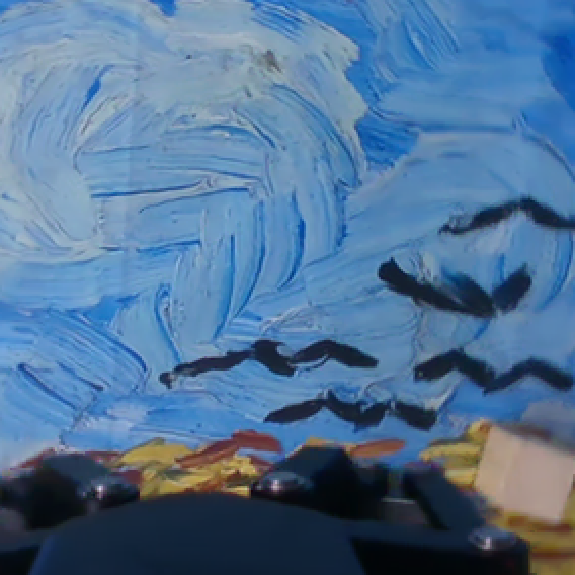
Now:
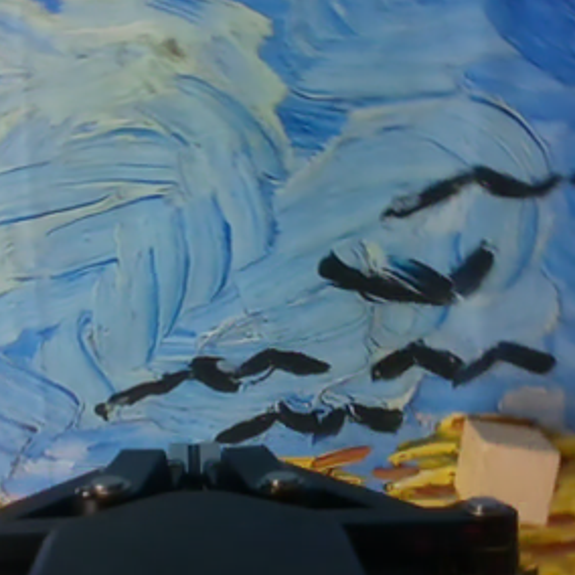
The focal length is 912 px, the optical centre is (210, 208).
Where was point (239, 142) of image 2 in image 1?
[321, 150]
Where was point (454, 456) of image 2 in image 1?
[477, 459]
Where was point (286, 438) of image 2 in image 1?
[330, 423]
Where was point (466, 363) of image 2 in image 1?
[498, 373]
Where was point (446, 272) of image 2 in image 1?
[489, 288]
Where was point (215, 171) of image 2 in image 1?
[295, 172]
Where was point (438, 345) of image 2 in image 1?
[476, 354]
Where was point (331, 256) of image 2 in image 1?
[390, 261]
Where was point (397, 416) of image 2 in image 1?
[432, 415]
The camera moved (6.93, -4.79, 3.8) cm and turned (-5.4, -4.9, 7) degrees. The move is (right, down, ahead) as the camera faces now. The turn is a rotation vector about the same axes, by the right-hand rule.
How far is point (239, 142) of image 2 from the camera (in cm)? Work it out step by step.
Match in image 1: (321, 150)
Lens distortion: small
Corrected for the turn = (321, 150) rotated by (5.4, 4.9, -7) degrees = (389, 43)
Parallax in x = 389 - 239 = 150 px
Pixels from centre = 389 - 210 = 179 px
Depth = (focal length · move right - pixels from centre · move ahead) / parallax = (912 · 6.93 - 179 · 3.8) / 150 = (6320.16 - 680.2) / 150 = 5639.96 / 150 = 37.6 cm
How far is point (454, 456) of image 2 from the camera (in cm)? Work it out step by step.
Match in image 1: (477, 459)
Lens distortion: small
Corrected for the turn = (477, 459) rotated by (5.4, 4.9, -7) degrees = (582, 336)
Parallax in x = 582 - 454 = 128 px
Pixels from centre = 582 - 210 = 372 px
Depth = (focal length · move right - pixels from centre · move ahead) / parallax = (912 · 6.93 - 372 · 3.8) / 128 = (6320.16 - 1413.6) / 128 = 4906.56 / 128 = 38.3 cm
